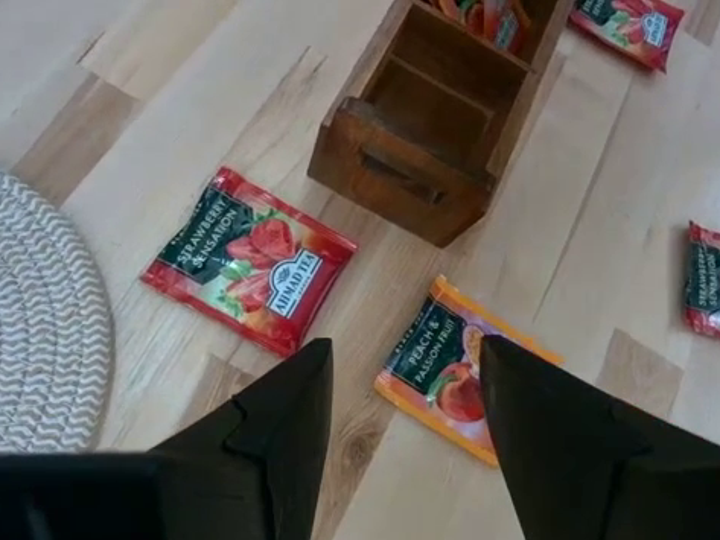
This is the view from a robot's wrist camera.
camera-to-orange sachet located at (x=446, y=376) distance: 230 mm.
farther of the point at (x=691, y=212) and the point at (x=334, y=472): The point at (x=691, y=212).
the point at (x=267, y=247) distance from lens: 226 mm.
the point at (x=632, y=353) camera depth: 259 mm.
